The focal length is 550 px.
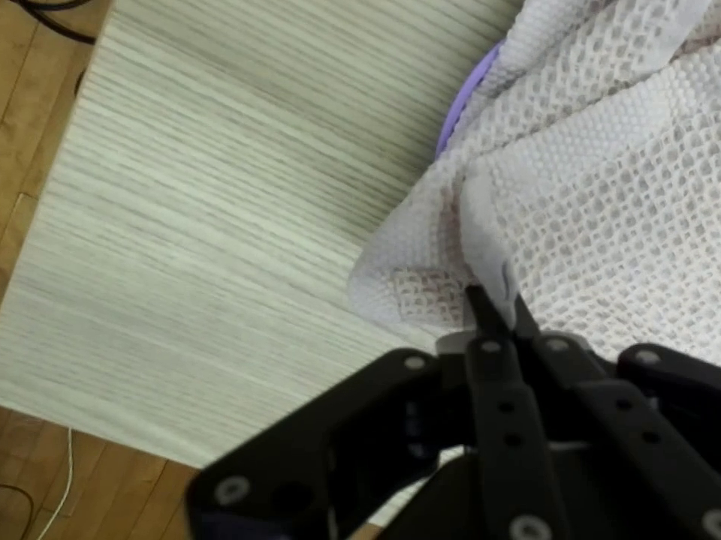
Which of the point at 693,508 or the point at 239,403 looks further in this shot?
the point at 239,403

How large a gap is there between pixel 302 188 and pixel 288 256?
0.095ft

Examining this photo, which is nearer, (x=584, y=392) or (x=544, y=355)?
(x=584, y=392)

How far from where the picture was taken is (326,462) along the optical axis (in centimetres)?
9.4

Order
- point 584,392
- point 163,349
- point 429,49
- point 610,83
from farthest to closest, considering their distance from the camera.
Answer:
point 163,349 → point 429,49 → point 610,83 → point 584,392

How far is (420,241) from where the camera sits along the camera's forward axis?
185 millimetres

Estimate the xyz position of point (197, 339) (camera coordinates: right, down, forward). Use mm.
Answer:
(-69, 30, 238)

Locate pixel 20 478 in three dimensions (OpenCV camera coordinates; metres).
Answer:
(-0.639, 0.393, 1.081)

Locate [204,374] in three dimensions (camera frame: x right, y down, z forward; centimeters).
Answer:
(-6.8, 4.6, 24.4)

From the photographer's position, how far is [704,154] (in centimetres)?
19.6

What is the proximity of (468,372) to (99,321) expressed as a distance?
0.176 m

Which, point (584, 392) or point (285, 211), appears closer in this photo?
point (584, 392)

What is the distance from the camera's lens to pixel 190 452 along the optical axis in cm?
25.5

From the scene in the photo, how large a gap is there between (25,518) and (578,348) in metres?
1.296

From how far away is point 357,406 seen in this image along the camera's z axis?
106 millimetres

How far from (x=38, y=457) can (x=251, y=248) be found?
1.072 metres

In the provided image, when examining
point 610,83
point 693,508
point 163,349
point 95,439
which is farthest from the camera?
point 95,439

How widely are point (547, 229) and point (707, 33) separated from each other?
0.089 meters

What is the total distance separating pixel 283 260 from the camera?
0.230 m

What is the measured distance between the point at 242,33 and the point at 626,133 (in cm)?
14.3

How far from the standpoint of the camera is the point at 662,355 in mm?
119

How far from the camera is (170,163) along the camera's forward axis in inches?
8.45

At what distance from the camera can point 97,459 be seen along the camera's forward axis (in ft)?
3.541
